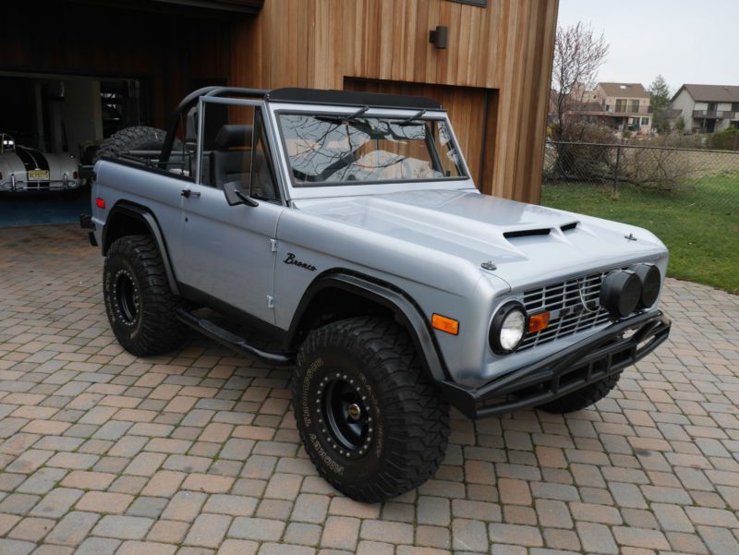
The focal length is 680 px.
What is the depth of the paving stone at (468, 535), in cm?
313.7
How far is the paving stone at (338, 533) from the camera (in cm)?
310.7
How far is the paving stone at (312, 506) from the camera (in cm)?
328.1
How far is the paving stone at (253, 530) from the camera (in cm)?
310.7
